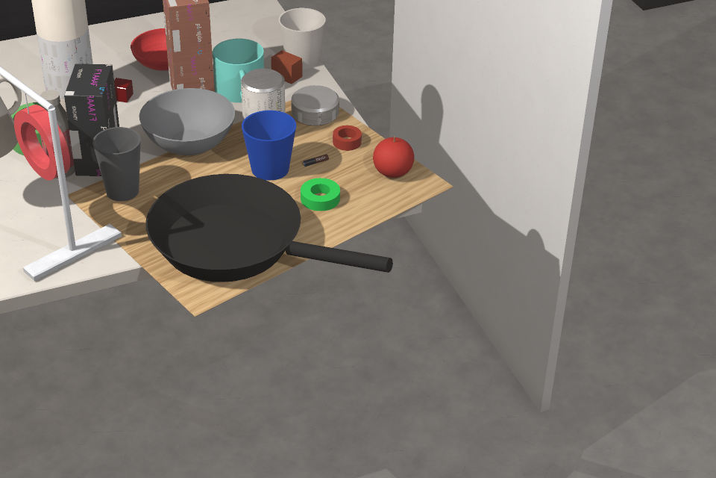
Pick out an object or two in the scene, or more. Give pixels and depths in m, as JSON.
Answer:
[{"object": "cup", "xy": [269, 143], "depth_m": 2.159}]

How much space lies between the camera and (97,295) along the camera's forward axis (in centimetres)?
289.7

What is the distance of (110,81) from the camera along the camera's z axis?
218.0 centimetres

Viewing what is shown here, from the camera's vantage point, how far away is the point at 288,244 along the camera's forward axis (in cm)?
202.1

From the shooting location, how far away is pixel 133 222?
2129 mm

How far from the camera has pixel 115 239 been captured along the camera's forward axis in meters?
2.090

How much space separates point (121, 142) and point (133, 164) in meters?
0.060

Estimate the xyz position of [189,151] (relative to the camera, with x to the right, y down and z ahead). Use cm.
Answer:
(-28.2, -14.6, 223.2)

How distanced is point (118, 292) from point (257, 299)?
0.304m

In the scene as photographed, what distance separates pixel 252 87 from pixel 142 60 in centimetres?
30.6

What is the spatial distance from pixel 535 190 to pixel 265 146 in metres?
0.554

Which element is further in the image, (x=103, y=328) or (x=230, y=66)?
(x=103, y=328)

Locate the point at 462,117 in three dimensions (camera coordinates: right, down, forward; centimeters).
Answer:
(20.9, -24.4, 268.1)

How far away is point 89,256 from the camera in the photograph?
6.768ft

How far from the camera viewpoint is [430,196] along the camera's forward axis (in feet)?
7.201

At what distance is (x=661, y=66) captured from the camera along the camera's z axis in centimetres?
366.9

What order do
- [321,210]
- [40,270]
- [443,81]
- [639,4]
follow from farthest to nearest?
[639,4] → [443,81] → [321,210] → [40,270]

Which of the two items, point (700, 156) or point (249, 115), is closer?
point (249, 115)
